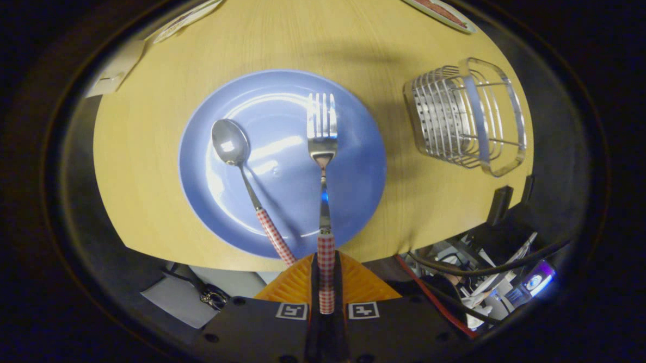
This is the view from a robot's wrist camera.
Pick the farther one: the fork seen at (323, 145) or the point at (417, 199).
The point at (417, 199), it's more distant.

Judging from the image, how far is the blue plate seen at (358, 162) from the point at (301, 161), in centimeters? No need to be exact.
That's roughly 6 centimeters.

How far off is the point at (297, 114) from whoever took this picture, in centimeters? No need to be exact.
The point at (297, 114) sits about 16 centimeters away.

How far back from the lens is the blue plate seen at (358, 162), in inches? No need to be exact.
About 7 inches from the camera.

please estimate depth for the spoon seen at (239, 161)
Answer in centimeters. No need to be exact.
About 16 centimeters.

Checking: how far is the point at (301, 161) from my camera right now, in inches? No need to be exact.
Maybe 7 inches.

